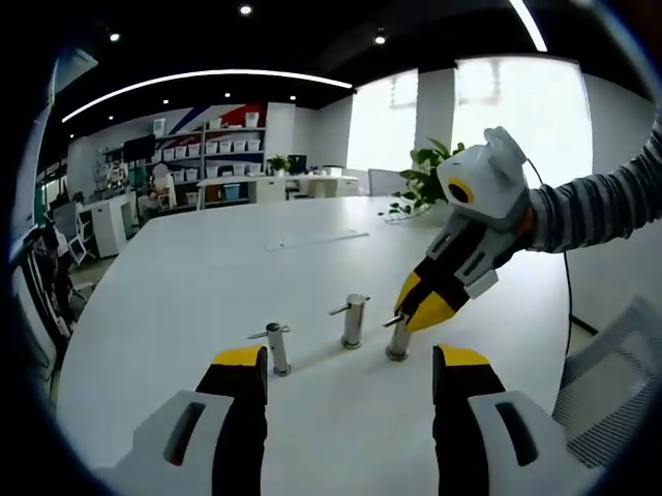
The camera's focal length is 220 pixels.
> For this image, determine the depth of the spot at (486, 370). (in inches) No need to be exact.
Roughly 3in
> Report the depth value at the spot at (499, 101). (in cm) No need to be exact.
Roughly 170cm
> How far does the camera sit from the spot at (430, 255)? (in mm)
Roughly 216mm
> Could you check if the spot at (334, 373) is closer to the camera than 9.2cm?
No
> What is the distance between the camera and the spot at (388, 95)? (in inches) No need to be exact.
Roughly 131in
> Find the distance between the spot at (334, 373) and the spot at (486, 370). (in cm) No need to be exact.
Roughly 16cm
